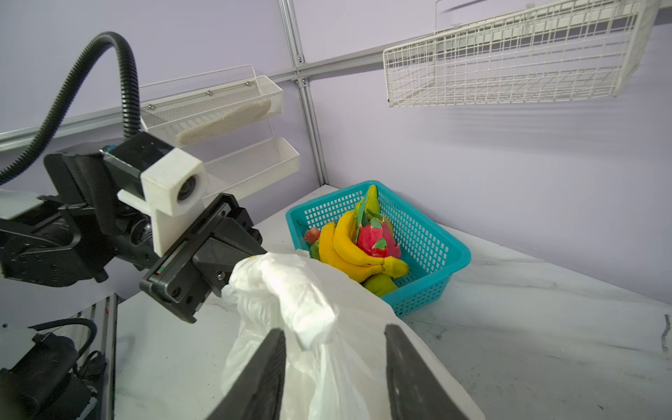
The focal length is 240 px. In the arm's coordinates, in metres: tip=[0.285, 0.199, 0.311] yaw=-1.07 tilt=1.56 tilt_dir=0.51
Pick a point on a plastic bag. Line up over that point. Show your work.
Plastic bag: pixel (288, 292)
Going straight down, the gripper lands at: (329, 337)
Error right in the image ≈ -0.018 m
Error up in the image ≈ 0.017 m
Image right, in the arm's axes = (cos(yaw), sin(yaw)) = (cos(-1.07), sin(-1.07)) = (0.480, -0.877)
Image up, in the arm's axes = (-sin(yaw), cos(yaw)) = (0.877, 0.480)
Move = error right × image right + error up × image up = -0.018 × (0.480, -0.877) + 0.017 × (0.877, 0.480) = (0.006, 0.024) m
New position = tip + move = (0.285, 0.199) + (0.006, 0.024) = (0.291, 0.223) m
Length of the move = √(0.006² + 0.024²) = 0.025 m
Lined up before moving (within 0.02 m)? 0.025 ≥ 0.02, so no
